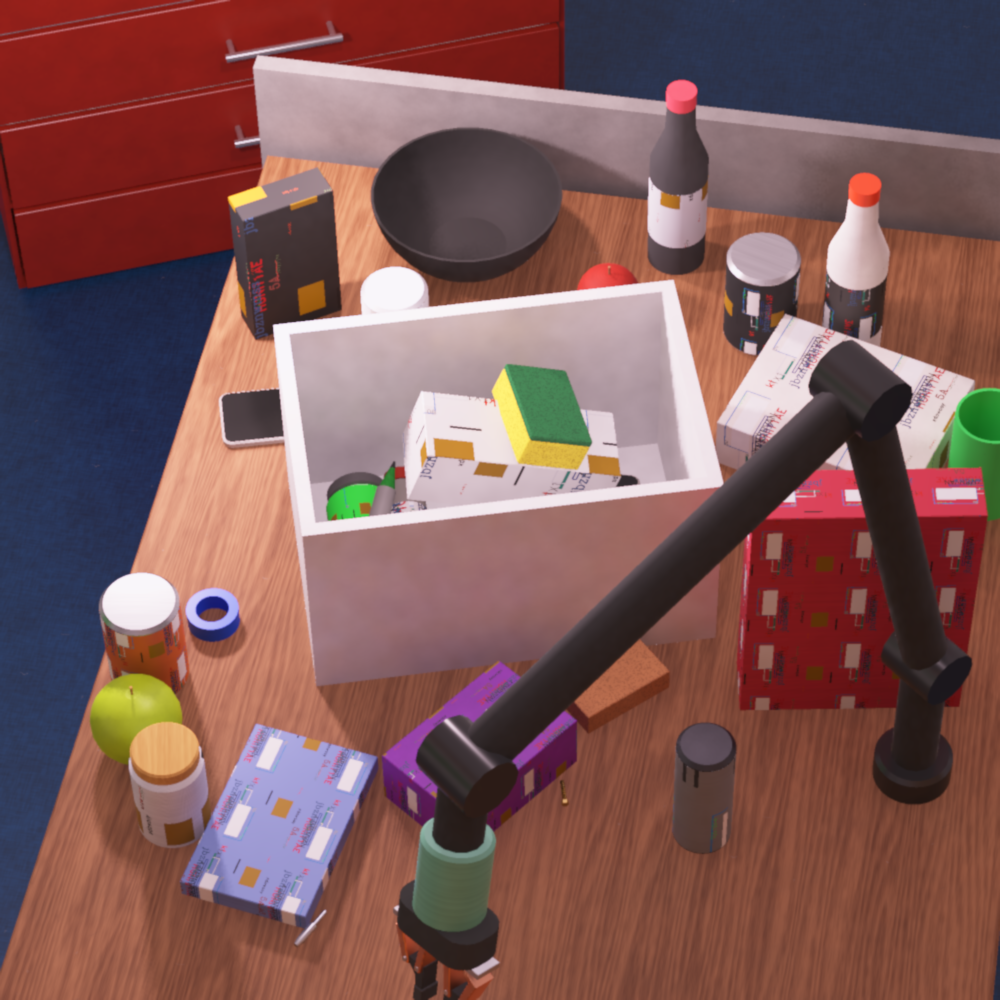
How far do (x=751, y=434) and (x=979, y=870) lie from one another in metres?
0.509

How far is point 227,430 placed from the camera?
3.332 m

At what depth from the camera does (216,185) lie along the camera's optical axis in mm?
4447

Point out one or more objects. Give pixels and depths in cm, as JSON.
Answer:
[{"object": "sponge", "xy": [542, 417], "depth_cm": 307.6}, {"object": "bowl", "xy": [466, 202], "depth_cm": 353.4}]

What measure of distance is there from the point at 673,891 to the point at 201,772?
0.433 m

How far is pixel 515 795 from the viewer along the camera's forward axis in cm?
301.4

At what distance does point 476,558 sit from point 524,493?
12.3 centimetres

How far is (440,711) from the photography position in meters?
3.032

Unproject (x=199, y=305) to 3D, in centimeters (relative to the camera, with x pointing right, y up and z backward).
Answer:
(-40.3, 26.1, -448.7)

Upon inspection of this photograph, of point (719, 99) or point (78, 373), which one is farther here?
point (719, 99)

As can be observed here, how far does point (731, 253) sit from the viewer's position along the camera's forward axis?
10.955 ft

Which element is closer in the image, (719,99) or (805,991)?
(805,991)

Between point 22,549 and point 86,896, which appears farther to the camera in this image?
point 22,549

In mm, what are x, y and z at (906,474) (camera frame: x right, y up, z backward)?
(322, 20, -2648)

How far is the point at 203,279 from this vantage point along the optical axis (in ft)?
14.823

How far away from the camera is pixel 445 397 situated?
3107 mm

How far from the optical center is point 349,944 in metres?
2.947

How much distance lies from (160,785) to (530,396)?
19.69 inches
